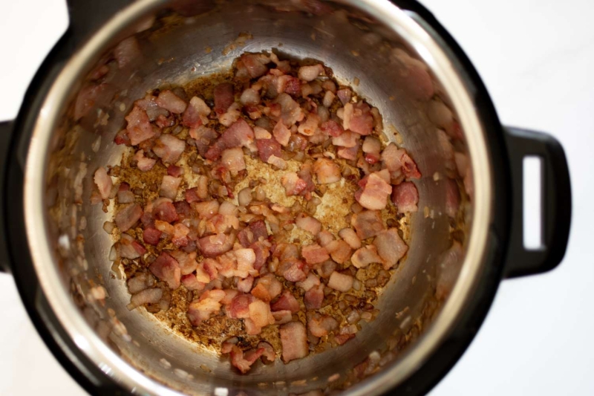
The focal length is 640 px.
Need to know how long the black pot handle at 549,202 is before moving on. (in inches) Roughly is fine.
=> 3 inches
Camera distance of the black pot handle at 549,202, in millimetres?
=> 338 millimetres
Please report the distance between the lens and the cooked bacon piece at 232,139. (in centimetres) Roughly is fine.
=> 40 centimetres
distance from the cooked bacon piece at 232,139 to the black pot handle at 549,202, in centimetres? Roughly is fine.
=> 19 centimetres
